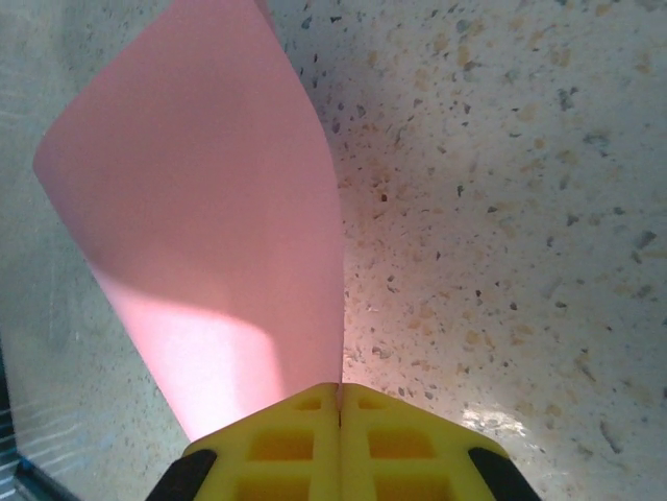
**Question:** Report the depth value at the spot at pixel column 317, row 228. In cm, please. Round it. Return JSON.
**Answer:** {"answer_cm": 13}

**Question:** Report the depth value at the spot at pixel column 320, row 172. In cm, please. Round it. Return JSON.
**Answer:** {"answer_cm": 13}

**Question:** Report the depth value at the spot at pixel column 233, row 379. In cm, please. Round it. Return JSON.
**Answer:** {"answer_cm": 14}

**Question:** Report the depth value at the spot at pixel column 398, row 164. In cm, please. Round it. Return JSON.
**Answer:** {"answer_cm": 11}

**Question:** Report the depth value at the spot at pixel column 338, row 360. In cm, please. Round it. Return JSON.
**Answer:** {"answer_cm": 13}

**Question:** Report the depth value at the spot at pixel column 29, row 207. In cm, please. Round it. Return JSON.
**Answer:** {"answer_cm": 37}

